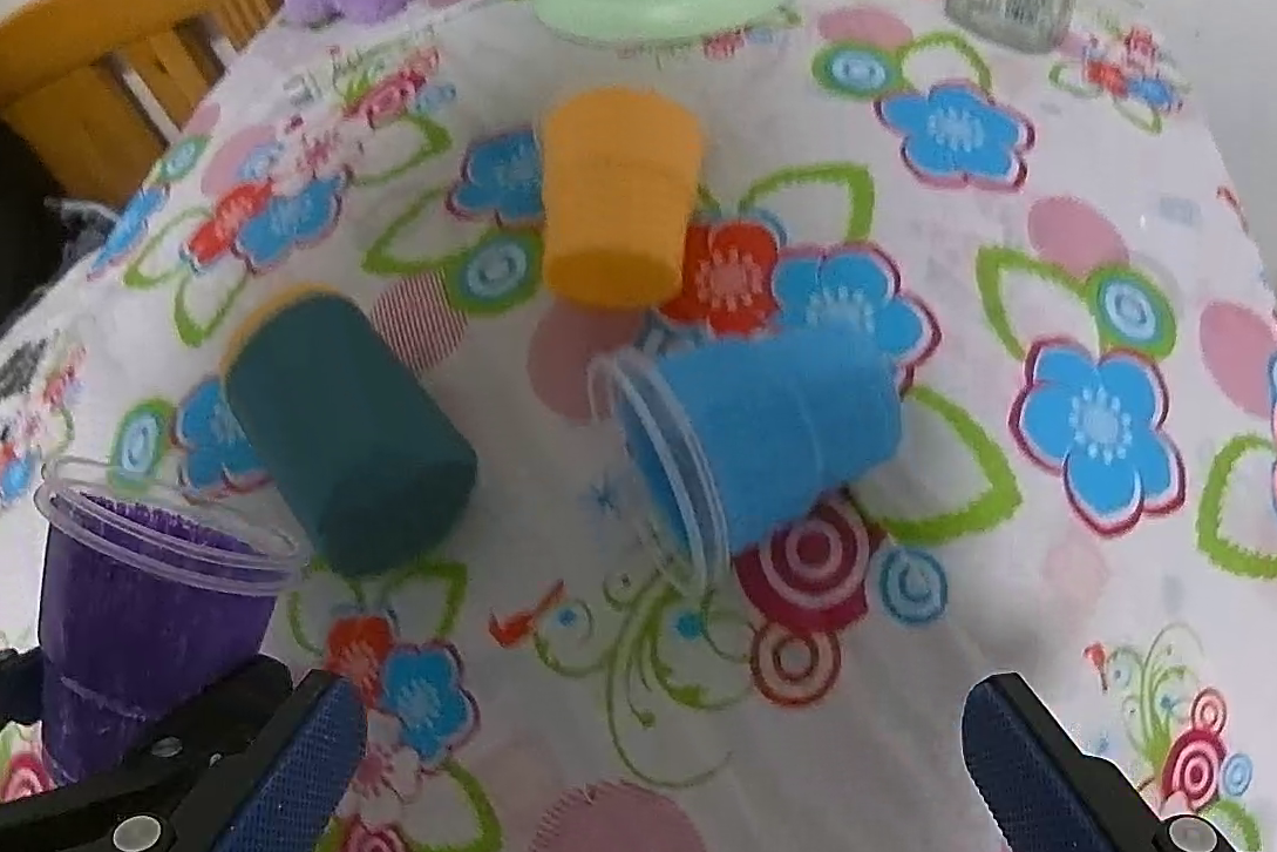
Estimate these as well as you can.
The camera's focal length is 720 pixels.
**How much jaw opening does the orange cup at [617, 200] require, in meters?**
0.060 m

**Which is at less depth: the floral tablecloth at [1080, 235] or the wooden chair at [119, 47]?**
the floral tablecloth

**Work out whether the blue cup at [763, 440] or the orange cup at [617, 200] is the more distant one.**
the orange cup

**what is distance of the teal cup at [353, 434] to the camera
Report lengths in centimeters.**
22.1 cm

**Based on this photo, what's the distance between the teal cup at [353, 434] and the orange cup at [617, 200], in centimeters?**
12.4 cm

